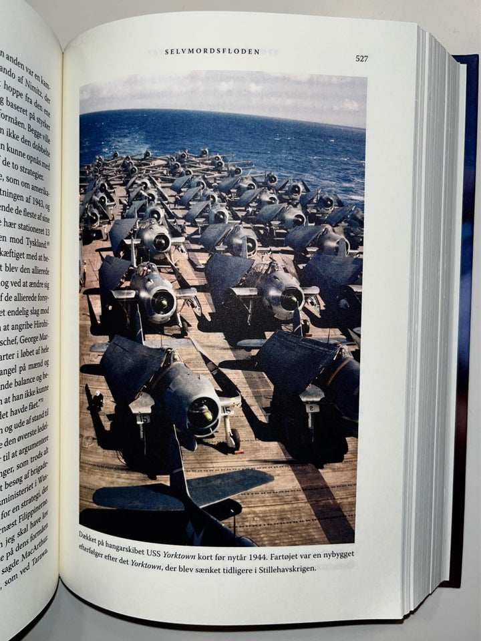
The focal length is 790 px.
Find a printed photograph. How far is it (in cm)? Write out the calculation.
Position in the image: (222, 308)
Endpoints: (219, 545), (226, 74)
Apparent size = sqrt((226 - 219)^2 + (545 - 74)^2) = 471 px
Physical size: about 17.6 cm
Depth = focal length * physical size / apparent size = 790 * 17.6 / 471 = 29.5 cm
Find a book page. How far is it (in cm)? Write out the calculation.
Position in the image: (126, 410)
Endpoints: (229, 621), (243, 13)
Apparent size = sqrt((243 - 229)^2 + (621 - 13)^2) = 608 px
Physical size: about 22.8 cm
Depth = focal length * physical size / apparent size = 790 * 22.8 / 608 = 29.6 cm
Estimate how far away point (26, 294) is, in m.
0.283
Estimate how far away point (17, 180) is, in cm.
27.8
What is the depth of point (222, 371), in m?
0.295
